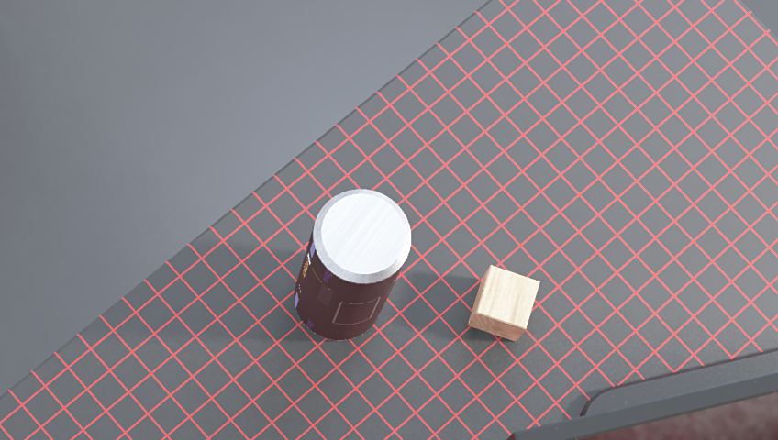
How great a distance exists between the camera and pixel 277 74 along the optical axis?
197.8 centimetres

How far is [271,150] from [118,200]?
6.11 inches

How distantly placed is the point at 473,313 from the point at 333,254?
15.0 cm

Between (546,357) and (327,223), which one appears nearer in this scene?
(327,223)

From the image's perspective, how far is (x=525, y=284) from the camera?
1.19m

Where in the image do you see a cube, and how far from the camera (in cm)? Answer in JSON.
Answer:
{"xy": [504, 303], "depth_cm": 118.3}

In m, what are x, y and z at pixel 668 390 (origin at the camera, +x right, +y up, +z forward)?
(0.167, -0.102, 1.202)

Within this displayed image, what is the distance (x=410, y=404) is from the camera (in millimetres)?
1189

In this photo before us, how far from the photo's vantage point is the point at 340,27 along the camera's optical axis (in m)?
2.00

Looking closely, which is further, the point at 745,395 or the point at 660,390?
the point at 660,390

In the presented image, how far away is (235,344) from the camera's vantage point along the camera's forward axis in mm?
1187

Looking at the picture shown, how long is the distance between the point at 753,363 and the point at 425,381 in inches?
7.86

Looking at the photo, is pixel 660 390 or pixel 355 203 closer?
pixel 355 203

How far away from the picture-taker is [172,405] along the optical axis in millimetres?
1171

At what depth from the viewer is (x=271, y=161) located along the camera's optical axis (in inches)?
76.76

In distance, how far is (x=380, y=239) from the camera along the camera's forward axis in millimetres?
1077

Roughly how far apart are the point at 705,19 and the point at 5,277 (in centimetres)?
83.7

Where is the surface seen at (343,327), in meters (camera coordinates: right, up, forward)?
(-0.026, -0.062, 1.162)
